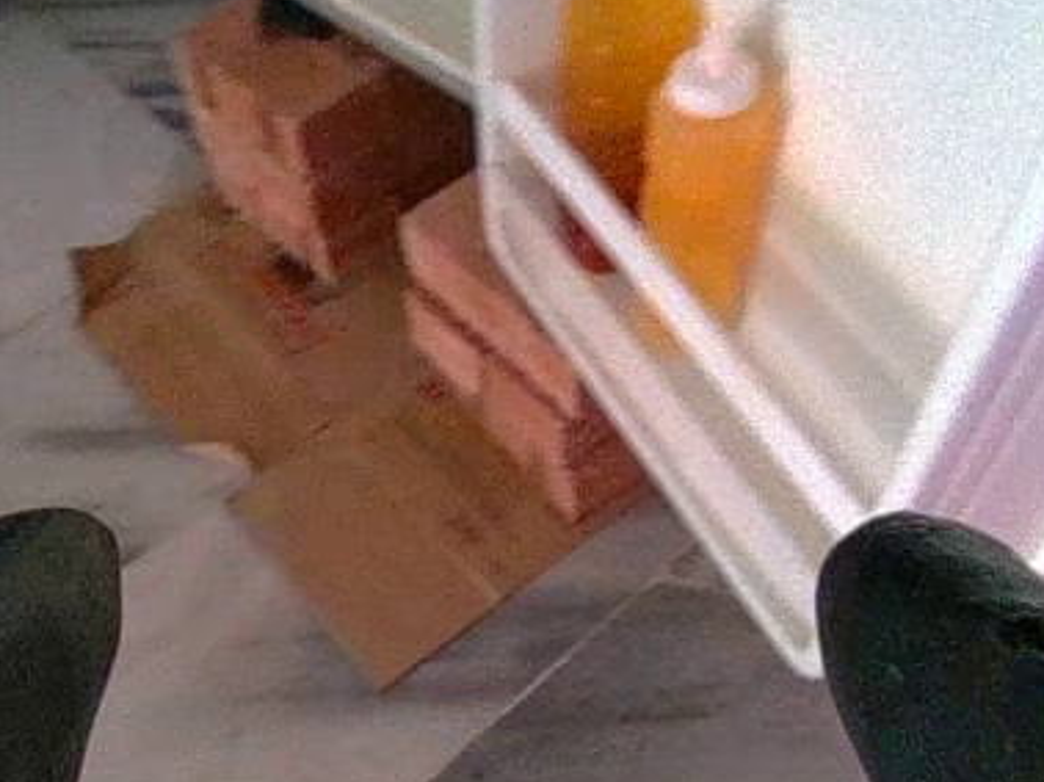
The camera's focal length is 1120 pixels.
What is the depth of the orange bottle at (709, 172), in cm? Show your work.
Actual size ≈ 5.9 cm
Edge pixels: (646, 158), (770, 186)
Apparent size = √((770 − 646)² + (186 − 158)²) = 127 px
Depth = focal length × actual size ÷ apparent size = 1120 × 5.9 ÷ 127 = 52.0 cm
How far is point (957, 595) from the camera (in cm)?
8.2
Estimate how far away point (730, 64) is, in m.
0.49
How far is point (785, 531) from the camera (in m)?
0.50
